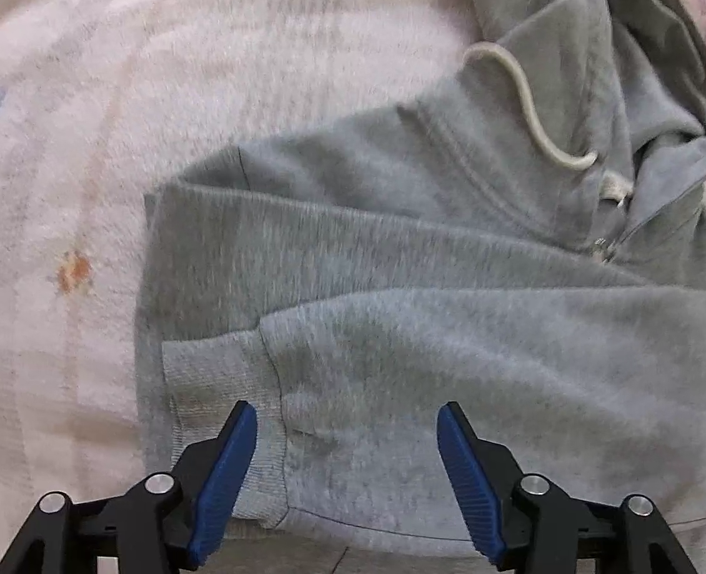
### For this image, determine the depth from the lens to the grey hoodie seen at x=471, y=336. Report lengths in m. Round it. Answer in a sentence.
In this image, the depth of the grey hoodie seen at x=471, y=336 is roughly 0.17 m.

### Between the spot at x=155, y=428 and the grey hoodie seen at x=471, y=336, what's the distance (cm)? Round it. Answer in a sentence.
The actual distance between the spot at x=155, y=428 and the grey hoodie seen at x=471, y=336 is close to 16 cm.

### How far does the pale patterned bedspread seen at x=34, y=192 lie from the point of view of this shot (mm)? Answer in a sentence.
From the viewpoint of this photo, the pale patterned bedspread seen at x=34, y=192 is 195 mm away.

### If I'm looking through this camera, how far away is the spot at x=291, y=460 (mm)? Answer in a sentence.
The camera is separated from the spot at x=291, y=460 by 164 mm.

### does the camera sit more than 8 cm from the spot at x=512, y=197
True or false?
True.

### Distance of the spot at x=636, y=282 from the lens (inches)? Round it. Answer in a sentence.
The estimated depth of the spot at x=636, y=282 from the camera is 7 in.

